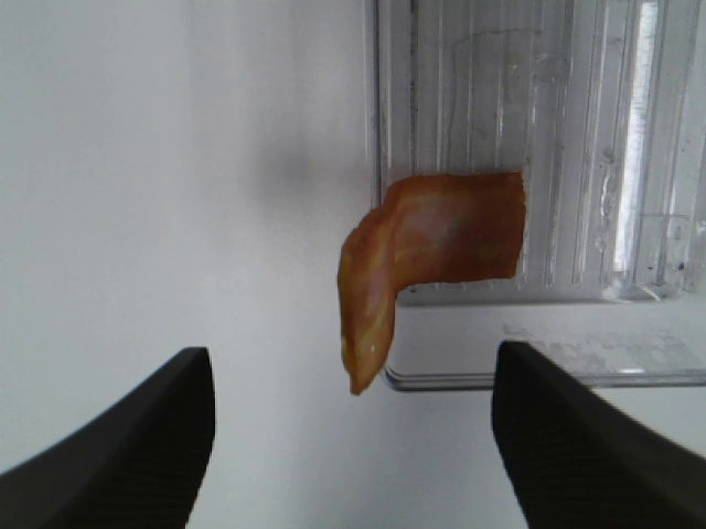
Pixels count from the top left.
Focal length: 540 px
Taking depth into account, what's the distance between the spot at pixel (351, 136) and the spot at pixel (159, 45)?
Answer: About 77 mm.
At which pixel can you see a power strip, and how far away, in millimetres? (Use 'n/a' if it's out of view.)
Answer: n/a
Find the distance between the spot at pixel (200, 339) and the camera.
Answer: About 229 mm.
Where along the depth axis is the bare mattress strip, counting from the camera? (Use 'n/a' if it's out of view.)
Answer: n/a
